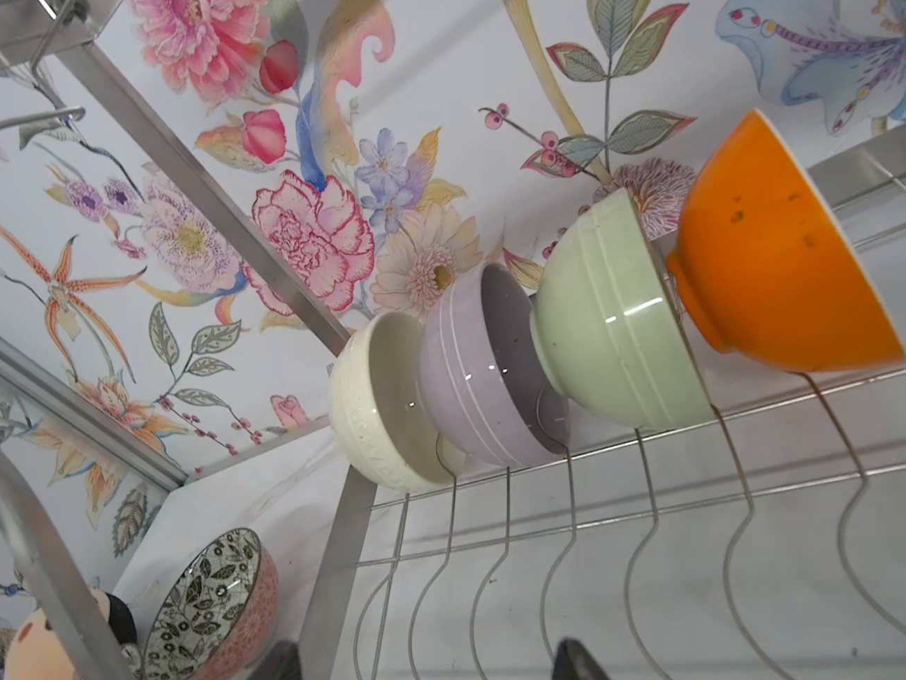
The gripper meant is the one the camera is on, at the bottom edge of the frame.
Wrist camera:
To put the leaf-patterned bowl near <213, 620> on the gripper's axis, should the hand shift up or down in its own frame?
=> Down
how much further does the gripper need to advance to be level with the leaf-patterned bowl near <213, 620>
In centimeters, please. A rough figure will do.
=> 22 cm
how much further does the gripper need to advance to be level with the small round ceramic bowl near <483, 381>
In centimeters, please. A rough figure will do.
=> 14 cm
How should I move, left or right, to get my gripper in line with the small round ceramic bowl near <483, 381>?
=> Right
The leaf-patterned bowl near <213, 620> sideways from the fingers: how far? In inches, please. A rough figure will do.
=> 7 in to the left
